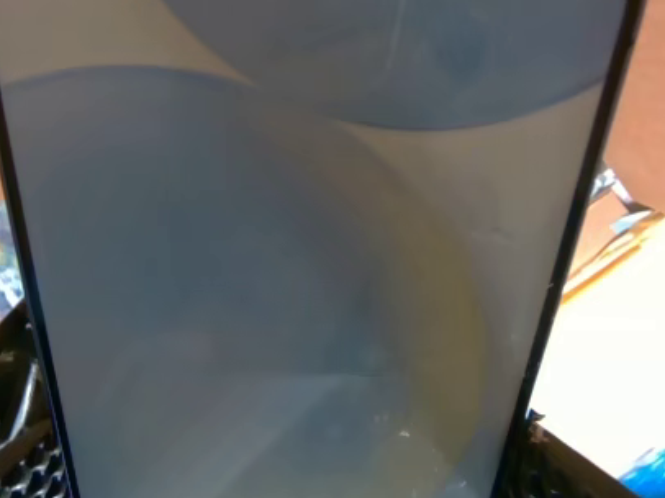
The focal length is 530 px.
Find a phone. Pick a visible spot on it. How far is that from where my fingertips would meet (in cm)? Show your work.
Where the fingertips would meet: pixel (258, 448), depth ≈ 9.5 cm
Phone: pixel (300, 135), depth ≈ 6.5 cm
Ahead = object depth - fingertip depth = 6.5 - 9.5 = -3.0 cm
Right of the fingertips ≈ 0.5 cm
Down from the fingertips ≈ -4.9 cm
Distance = sqrt(ahead^2 + right^2 + down^2) = sqrt((-3.0)^2 + 0.5^2 + (-4.9)^2) = 5.8 cm
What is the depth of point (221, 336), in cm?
7.7
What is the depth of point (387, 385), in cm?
7.9
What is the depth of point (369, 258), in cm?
7.1
